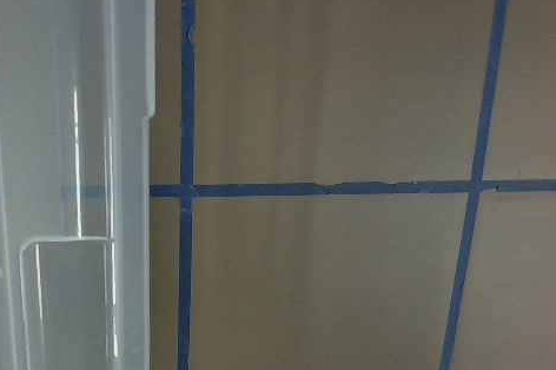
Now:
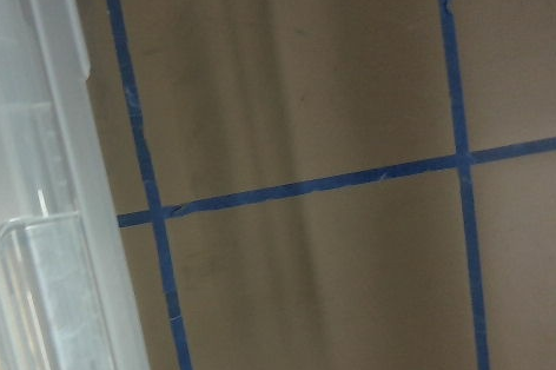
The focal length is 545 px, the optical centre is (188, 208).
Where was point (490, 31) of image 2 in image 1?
[228, 70]
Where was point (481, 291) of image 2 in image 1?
[188, 315]
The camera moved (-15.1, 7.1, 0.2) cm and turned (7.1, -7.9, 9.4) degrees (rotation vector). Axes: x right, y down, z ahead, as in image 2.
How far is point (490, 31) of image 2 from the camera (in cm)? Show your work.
Match in image 1: (228, 70)
Lens distortion: small
With the camera's turn undone = (228, 70) rotated by (-7.1, 7.9, -9.4) degrees = (285, 127)
Disparity in x = 285 - 490 = -205 px
Pixels from centre = 285 - 188 = 97 px
Depth = (focal length * move right - pixels from centre * move ahead) / disparity = (545 * (-15.1) - 97 * 0.2) / (-205) = (-8229.5 - 19.4) / (-205) = -8248.9 / (-205) = 40.2 cm
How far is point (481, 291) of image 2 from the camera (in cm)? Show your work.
Match in image 1: (188, 315)
Lens distortion: small
With the camera's turn undone = (188, 315) rotated by (-7.1, 7.9, -9.4) degrees = (289, 381)
Disparity in x = 289 - 481 = -192 px
Pixels from centre = 289 - 188 = 101 px
Depth = (focal length * move right - pixels from centre * move ahead) / disparity = (545 * (-15.1) - 101 * 0.2) / (-192) = (-8229.5 - 20.2) / (-192) = -8249.7 / (-192) = 43.0 cm
